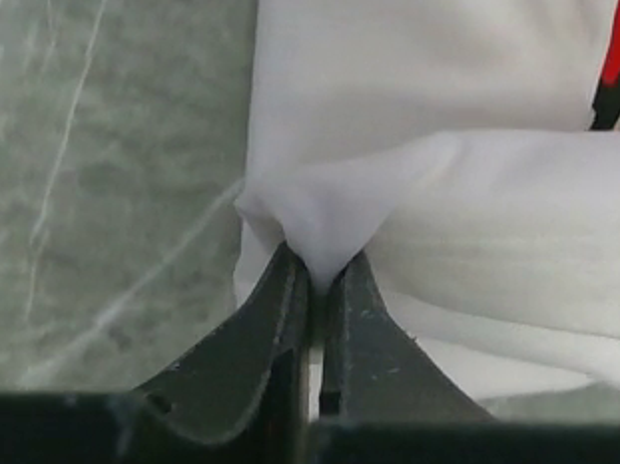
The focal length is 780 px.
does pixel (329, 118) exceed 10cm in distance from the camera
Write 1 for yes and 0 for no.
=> 1
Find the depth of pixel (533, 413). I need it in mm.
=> Roughly 282mm.
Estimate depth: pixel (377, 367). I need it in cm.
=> Roughly 9cm.
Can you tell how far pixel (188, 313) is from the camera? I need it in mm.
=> Roughly 238mm.
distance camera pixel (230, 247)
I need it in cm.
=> Roughly 23cm.
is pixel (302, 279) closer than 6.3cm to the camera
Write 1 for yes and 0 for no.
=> 0
